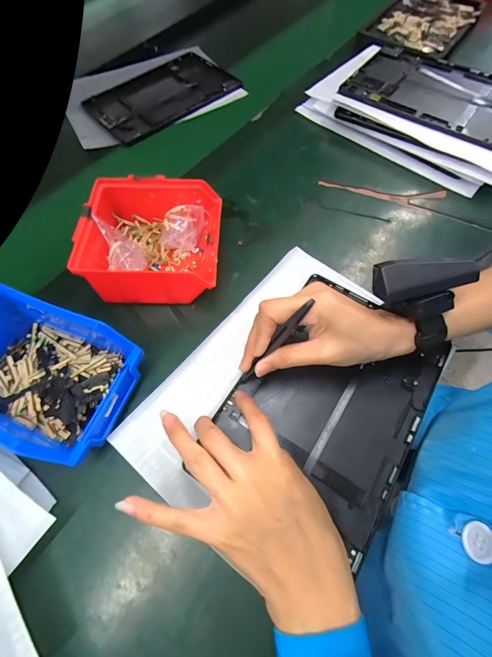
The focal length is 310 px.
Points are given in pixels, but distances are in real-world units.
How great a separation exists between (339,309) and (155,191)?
0.238m

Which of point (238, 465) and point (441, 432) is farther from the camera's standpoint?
point (441, 432)

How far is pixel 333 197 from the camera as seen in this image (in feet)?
1.316

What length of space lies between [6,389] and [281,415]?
250 millimetres

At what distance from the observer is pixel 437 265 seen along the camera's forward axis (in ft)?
0.767

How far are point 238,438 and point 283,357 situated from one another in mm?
87

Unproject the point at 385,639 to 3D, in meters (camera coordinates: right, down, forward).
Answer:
(0.089, 0.197, 0.194)

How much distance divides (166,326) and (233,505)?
0.188 metres

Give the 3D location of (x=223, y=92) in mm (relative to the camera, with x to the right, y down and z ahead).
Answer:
(-36, -386, 500)

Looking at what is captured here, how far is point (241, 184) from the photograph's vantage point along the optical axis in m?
0.409

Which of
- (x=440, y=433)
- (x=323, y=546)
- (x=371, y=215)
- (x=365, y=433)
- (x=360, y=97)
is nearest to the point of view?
(x=323, y=546)

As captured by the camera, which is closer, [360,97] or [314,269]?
[314,269]

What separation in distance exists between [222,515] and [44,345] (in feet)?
0.745

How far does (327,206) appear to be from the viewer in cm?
39.6

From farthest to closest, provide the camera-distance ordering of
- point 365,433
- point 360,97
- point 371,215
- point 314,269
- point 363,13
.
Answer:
point 363,13
point 360,97
point 371,215
point 314,269
point 365,433

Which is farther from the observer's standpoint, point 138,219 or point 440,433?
point 138,219

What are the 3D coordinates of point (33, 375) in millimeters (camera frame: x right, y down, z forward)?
(-191, 43, 274)

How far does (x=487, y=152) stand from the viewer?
0.381 meters

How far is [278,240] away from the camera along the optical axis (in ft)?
1.231

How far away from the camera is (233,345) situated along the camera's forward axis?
1.003ft

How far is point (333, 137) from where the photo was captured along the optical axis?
1.498 ft

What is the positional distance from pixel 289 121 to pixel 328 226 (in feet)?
0.701

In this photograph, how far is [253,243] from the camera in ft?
1.218
